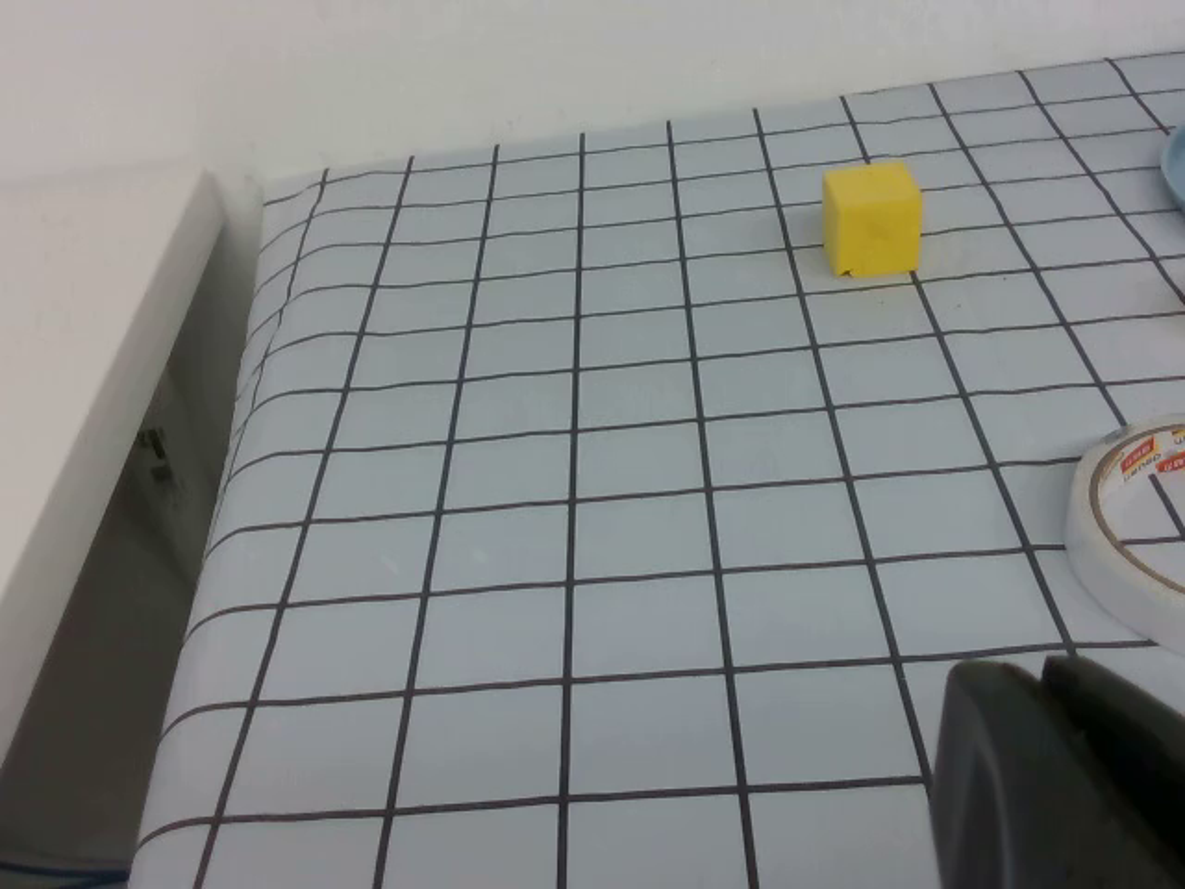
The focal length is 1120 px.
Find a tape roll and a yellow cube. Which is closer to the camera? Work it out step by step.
Tape roll: at (1134, 526), depth ≈ 35.2 cm
Yellow cube: at (873, 219), depth ≈ 47.0 cm
Comparison: 35.2 < 47.0
Closer to the camera: tape roll
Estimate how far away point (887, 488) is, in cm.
38.1
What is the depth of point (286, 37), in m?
0.61
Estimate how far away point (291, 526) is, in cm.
40.3
